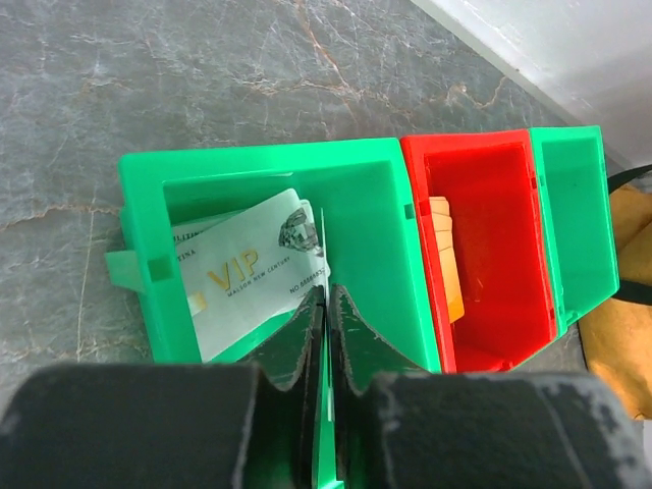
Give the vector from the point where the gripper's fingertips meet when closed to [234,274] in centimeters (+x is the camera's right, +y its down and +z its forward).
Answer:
(-4.5, -0.6, 4.4)

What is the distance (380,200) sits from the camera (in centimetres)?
19.0

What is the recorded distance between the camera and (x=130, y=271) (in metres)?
0.134

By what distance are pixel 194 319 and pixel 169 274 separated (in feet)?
0.208

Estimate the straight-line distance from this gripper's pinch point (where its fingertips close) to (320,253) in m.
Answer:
0.075

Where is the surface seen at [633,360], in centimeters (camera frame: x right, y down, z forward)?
(33.1, 12.6, 43.5)

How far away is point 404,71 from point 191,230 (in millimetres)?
215

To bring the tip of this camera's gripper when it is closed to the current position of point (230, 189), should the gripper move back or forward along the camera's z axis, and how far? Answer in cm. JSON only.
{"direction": "forward", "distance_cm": 2.2}

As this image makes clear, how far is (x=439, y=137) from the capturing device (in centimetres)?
20.2

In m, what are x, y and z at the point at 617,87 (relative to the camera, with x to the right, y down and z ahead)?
(0.327, -0.181, 0.451)

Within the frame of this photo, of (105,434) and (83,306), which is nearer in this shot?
(105,434)

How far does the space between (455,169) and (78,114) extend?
9.09 inches

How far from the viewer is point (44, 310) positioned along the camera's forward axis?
0.167 metres

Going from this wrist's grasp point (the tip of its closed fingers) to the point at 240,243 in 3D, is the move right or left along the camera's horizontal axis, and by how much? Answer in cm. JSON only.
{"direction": "left", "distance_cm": 4.3}

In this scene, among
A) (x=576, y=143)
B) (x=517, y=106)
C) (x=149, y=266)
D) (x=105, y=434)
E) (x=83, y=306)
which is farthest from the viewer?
(x=517, y=106)

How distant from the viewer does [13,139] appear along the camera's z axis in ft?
0.536

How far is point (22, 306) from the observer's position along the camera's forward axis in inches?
6.39

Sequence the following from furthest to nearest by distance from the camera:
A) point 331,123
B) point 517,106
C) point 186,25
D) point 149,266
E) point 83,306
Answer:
point 517,106
point 331,123
point 186,25
point 83,306
point 149,266

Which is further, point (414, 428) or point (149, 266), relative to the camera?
point (149, 266)

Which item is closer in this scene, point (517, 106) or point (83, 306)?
point (83, 306)

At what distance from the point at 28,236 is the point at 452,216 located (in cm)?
26.0

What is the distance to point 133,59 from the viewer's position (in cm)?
19.2

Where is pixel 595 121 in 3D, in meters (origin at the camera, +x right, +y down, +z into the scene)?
(0.344, -0.162, 0.515)

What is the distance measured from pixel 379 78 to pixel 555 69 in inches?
10.26

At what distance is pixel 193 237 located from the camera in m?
0.182

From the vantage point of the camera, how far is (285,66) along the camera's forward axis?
0.243 meters

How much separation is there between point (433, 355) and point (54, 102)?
0.205m
